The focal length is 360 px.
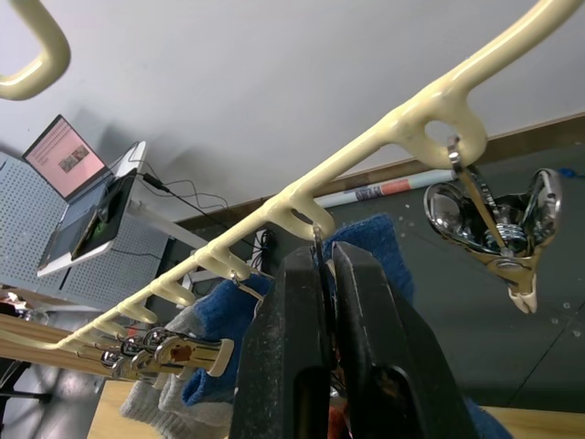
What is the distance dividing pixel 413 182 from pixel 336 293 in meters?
1.10

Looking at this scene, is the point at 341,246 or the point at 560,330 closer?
the point at 341,246

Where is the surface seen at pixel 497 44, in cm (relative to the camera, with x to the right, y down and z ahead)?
(4.5, -3.8, 7.7)

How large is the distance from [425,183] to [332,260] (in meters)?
1.08

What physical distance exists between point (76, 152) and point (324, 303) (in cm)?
129.3

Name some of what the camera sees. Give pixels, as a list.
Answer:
- empty clip (497, 225)

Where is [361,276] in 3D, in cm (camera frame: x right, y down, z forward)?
(1.5, 1.3, 7.7)

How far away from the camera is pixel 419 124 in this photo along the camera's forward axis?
0.288 ft

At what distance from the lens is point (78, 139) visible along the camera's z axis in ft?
3.60

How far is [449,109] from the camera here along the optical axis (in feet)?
0.27

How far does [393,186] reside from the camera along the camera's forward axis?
115.0 centimetres

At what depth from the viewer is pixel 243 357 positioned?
0.07 meters

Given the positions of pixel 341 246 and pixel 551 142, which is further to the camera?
pixel 551 142

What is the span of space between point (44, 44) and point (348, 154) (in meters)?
0.08

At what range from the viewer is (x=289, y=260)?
3.31 inches

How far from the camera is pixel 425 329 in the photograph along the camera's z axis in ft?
0.22

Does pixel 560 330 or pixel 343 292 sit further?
pixel 560 330

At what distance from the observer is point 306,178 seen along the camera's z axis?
103mm
